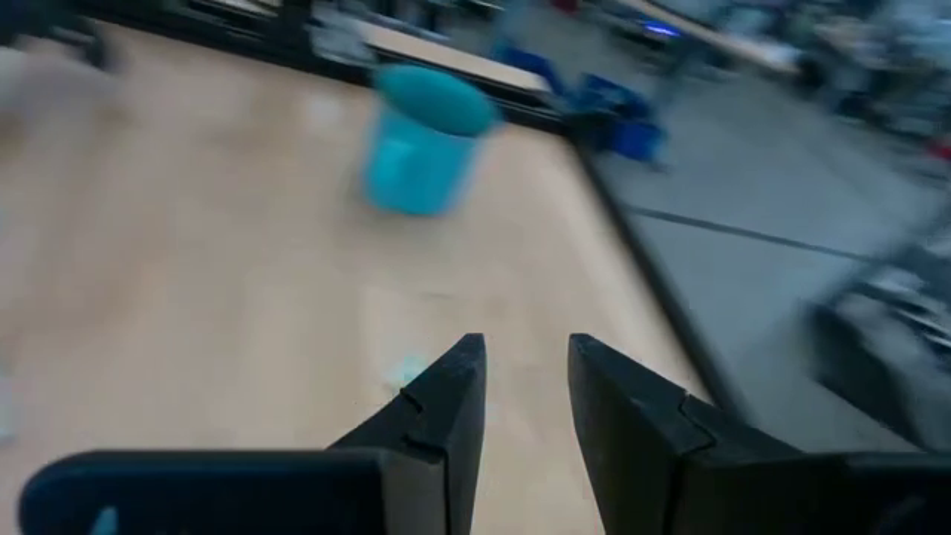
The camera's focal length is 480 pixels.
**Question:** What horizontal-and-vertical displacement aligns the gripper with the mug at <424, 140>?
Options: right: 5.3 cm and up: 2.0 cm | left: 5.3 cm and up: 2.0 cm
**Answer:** left: 5.3 cm and up: 2.0 cm

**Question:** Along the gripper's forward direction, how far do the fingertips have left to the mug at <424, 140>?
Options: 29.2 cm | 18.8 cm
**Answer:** 29.2 cm

